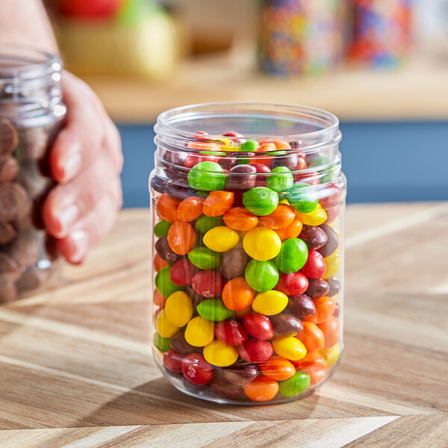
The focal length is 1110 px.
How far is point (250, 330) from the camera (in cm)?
39.6
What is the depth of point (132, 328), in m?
0.482
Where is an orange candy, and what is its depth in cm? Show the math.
Position in the image: (279, 217)
Opposite edges: (263, 223), (293, 211)
Span in pixels = sqrt((293 - 263)**2 + (223 - 211)**2) = 32 px
Actual span ~ 1.1 cm
Depth = focal length * actual span / span in pixels = 1110 * 1.1 / 32 = 38.2 cm
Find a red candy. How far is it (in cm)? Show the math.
Position in the image: (196, 369)
Opposite edges: (185, 356), (208, 381)
Span in pixels = sqrt((208 - 185)**2 + (381 - 356)**2) = 34 px
Actual span ~ 1.2 cm
Depth = focal length * actual span / span in pixels = 1110 * 1.2 / 34 = 39.2 cm
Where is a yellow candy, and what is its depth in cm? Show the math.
Position in the image: (221, 238)
Opposite edges: (202, 240), (239, 237)
Span in pixels = sqrt((239 - 202)**2 + (240 - 237)**2) = 37 px
Actual span ~ 1.3 cm
Depth = focal length * actual span / span in pixels = 1110 * 1.3 / 37 = 39.0 cm
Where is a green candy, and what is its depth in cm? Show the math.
Position in the image: (207, 176)
Opposite edges: (188, 176), (225, 177)
Span in pixels = sqrt((225 - 188)**2 + (177 - 176)**2) = 37 px
Actual span ~ 1.3 cm
Depth = focal length * actual span / span in pixels = 1110 * 1.3 / 37 = 39.0 cm
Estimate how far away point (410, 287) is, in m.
0.525
